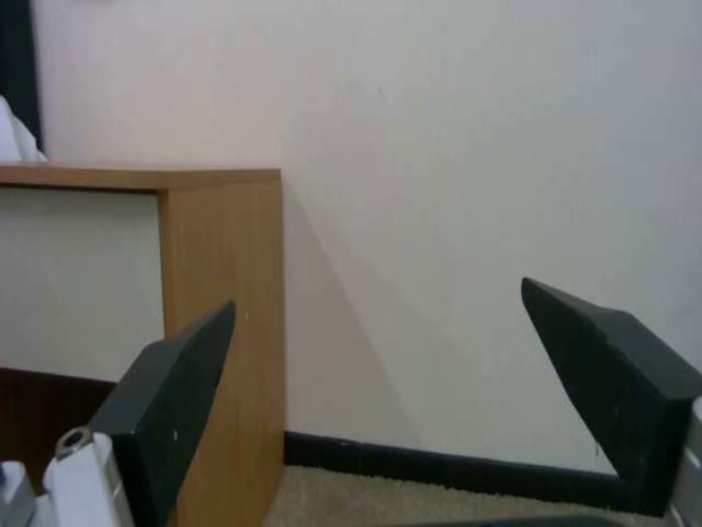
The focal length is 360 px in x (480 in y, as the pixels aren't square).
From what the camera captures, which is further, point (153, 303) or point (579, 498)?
point (579, 498)

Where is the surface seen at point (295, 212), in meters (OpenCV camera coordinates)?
(-0.102, -0.073, 0.654)

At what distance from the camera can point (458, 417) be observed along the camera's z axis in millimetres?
664

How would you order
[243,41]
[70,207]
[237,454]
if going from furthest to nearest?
1. [243,41]
2. [237,454]
3. [70,207]

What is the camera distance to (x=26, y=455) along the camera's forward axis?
1.922 feet

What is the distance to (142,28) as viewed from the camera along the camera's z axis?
0.65 meters

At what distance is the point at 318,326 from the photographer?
2.255 ft

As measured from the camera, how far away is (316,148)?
2.046 ft

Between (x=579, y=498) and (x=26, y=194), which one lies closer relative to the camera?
(x=26, y=194)

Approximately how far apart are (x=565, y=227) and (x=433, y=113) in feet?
0.82

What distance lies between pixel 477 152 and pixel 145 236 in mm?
474

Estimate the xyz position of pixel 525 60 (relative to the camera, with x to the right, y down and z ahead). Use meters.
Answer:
(0.260, -0.230, 0.527)

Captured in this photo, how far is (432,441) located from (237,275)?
0.45 meters

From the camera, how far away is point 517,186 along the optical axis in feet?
1.85

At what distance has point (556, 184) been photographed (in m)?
0.55

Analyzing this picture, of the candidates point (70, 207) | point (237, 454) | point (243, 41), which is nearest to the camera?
point (70, 207)

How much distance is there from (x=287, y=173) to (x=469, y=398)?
45.5 centimetres

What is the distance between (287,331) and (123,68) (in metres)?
0.49

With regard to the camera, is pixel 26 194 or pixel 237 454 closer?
pixel 26 194

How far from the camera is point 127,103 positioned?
2.228 ft

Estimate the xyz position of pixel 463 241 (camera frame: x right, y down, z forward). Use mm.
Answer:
(189, -30, 599)

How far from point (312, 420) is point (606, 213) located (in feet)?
1.93

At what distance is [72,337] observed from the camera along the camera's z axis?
1.214 ft
